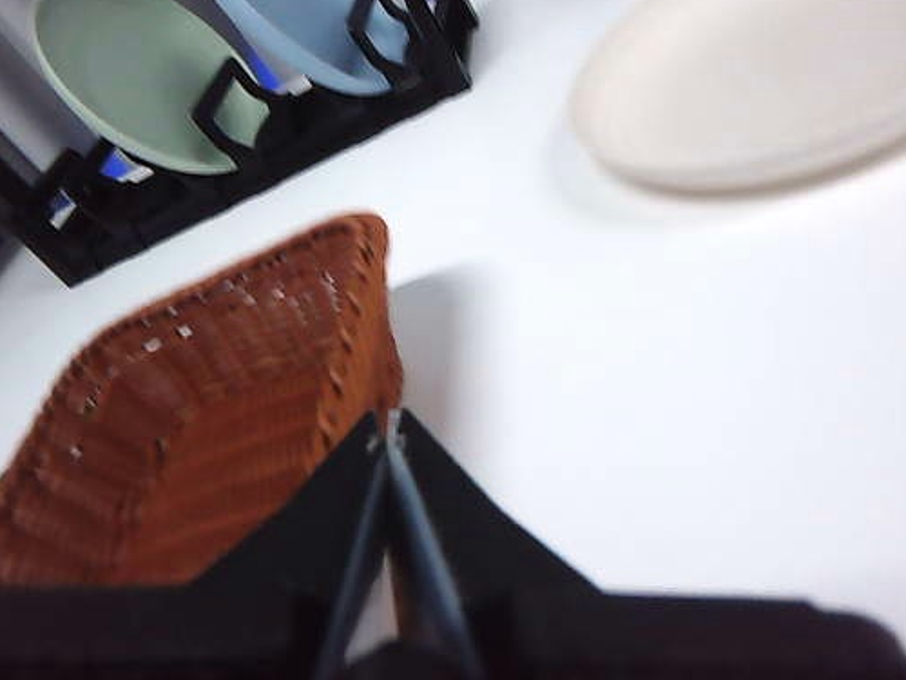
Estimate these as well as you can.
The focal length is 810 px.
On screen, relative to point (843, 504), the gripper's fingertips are higher.
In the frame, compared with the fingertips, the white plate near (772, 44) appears higher.
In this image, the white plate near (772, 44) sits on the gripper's right.
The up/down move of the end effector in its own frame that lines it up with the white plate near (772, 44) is 0.033 meters up.
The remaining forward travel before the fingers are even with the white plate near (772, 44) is 0.297 meters.
